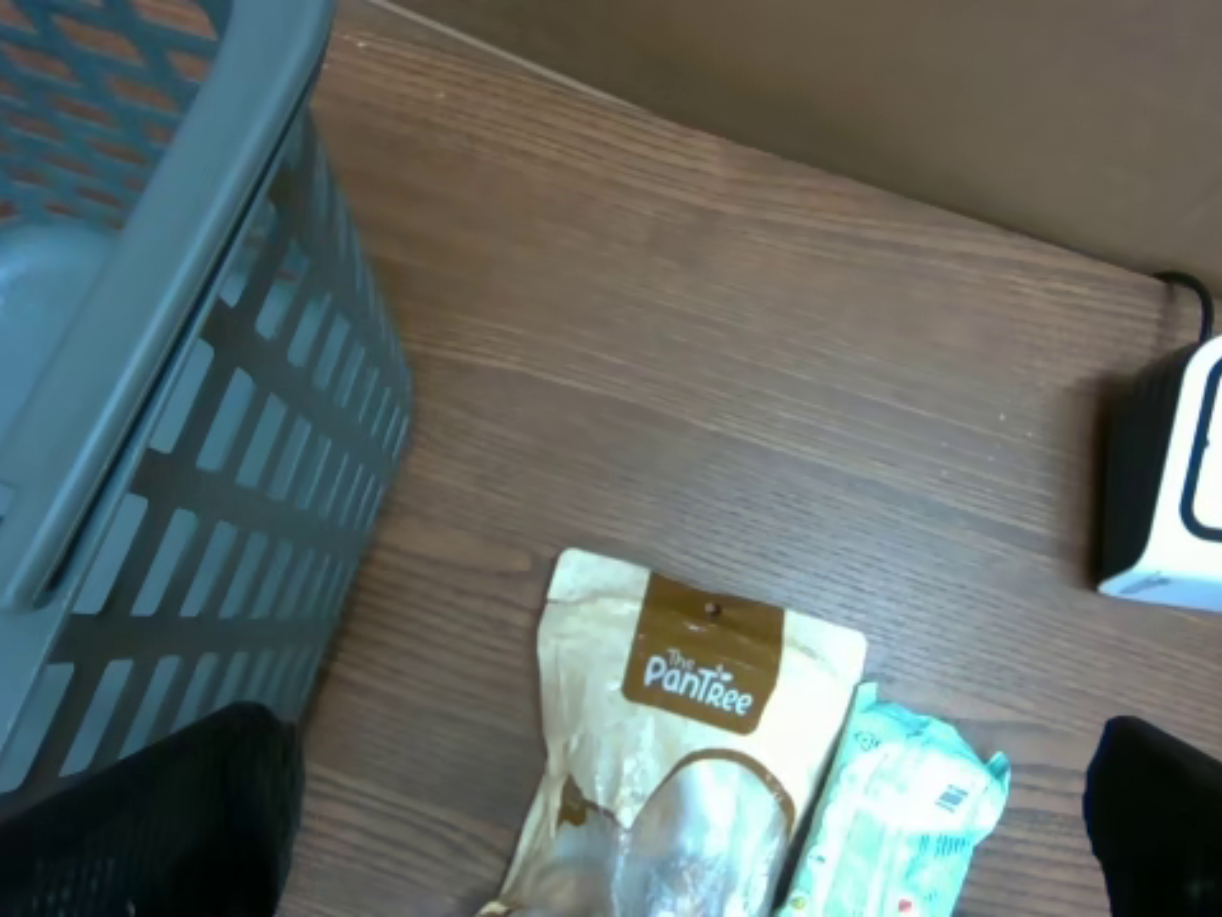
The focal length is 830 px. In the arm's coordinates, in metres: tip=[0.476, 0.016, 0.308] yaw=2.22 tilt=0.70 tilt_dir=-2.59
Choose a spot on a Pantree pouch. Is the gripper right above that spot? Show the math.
Pantree pouch: at (698, 678)
Where the gripper would land: (628, 688)
Offset right in the image ≈ 0.030 m
Offset up in the image ≈ 0.005 m
Image right, in the arm's axes = (cos(yaw), sin(yaw)) = (cos(2.22), sin(2.22)) = (-0.605, 0.797)
Image up, in the arm's axes = (-sin(yaw), cos(yaw)) = (-0.797, -0.605)
Move = offset right * image right + offset up * image up = 0.030 * (-0.605, 0.797) + 0.005 * (-0.797, -0.605) = (-0.022, 0.021) m
Target = tip + move = (0.476, 0.016) + (-0.022, 0.021) = (0.454, 0.037) m
Length of the move = sqrt((-0.022)^2 + 0.021^2) = 0.030 m
Lined up (within 0.02 m)? 0.030 >= 0.02, so no
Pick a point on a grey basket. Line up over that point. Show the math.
Grey basket: at (143, 396)
Where the gripper would land: (628, 688)
Offset right in the image ≈ -0.095 m
Offset up in the image ≈ 0.056 m
Image right, in the arm's axes = (cos(yaw), sin(yaw)) = (cos(2.22), sin(2.22)) = (-0.605, 0.797)
Image up, in the arm's axes = (-sin(yaw), cos(yaw)) = (-0.797, -0.605)
Move = offset right * image right + offset up * image up = -0.095 * (-0.605, 0.797) + 0.056 * (-0.797, -0.605) = (0.013, -0.110) m
Target = tip + move = (0.476, 0.016) + (0.013, -0.110) = (0.489, -0.094) m
Length of the move = sqrt(0.013^2 + (-0.110)^2) = 0.111 m
Lined up before the move (within 0.02 m)? 0.111 >= 0.02, so no
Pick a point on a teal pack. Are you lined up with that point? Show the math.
Teal pack: at (915, 798)
Where the gripper would land: (628, 688)
Offset right in the image ≈ 0.131 m
Offset up in the image ≈ -0.046 m
Image right, in the arm's axes = (cos(yaw), sin(yaw)) = (cos(2.22), sin(2.22)) = (-0.605, 0.797)
Image up, in the arm's axes = (-sin(yaw), cos(yaw)) = (-0.797, -0.605)
Move = offset right * image right + offset up * image up = 0.131 * (-0.605, 0.797) + (-0.046) * (-0.797, -0.605) = (-0.043, 0.132) m
Target = tip + move = (0.476, 0.016) + (-0.043, 0.132) = (0.433, 0.148) m
Length of the move = sqrt((-0.043)^2 + 0.132^2) = 0.139 m
Lined up (within 0.02 m)? 0.139 >= 0.02, so no
